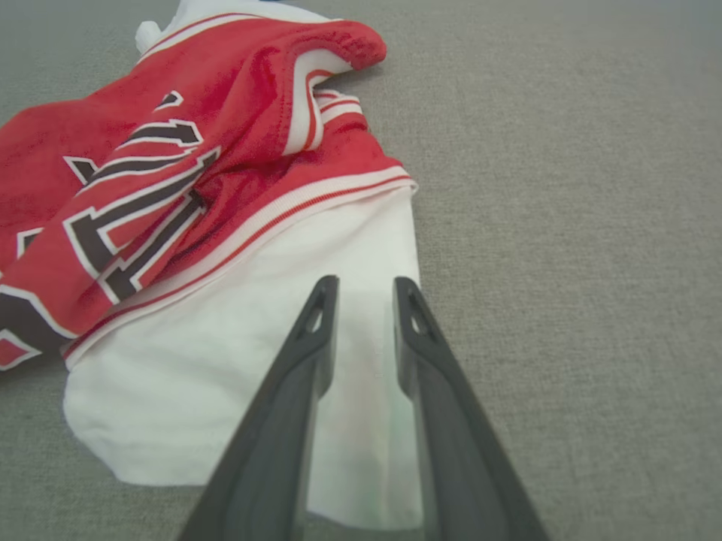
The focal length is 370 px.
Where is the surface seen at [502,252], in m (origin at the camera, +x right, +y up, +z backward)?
(0.066, 0.009, -0.170)

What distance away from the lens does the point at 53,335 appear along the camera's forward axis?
0.121 metres

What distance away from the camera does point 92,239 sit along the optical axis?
11.9cm

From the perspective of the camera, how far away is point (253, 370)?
12.7 cm

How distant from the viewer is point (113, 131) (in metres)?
0.160

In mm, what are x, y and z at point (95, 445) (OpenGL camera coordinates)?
(-92, -60, -126)

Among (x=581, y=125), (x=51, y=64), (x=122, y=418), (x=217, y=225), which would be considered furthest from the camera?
(x=51, y=64)

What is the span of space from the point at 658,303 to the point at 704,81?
7.66 inches

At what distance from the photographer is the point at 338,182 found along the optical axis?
0.149 m

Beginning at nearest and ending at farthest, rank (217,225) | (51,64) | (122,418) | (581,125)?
(122,418), (217,225), (581,125), (51,64)

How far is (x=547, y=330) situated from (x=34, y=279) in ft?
0.616

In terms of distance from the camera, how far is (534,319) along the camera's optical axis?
0.156 meters

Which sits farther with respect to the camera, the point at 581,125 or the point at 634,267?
the point at 581,125

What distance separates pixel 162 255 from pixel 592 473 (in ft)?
0.581

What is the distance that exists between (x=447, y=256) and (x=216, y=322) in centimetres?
10.2

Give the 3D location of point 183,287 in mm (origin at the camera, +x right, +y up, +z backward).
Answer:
(-67, -6, -140)

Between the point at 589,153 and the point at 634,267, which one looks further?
the point at 589,153

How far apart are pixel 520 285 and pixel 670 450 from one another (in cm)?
8.3

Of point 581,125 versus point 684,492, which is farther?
point 581,125

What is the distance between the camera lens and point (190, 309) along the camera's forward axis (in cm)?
13.7

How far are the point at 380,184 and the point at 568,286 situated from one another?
96mm

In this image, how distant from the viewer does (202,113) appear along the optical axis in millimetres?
149

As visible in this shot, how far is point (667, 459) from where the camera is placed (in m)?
0.133
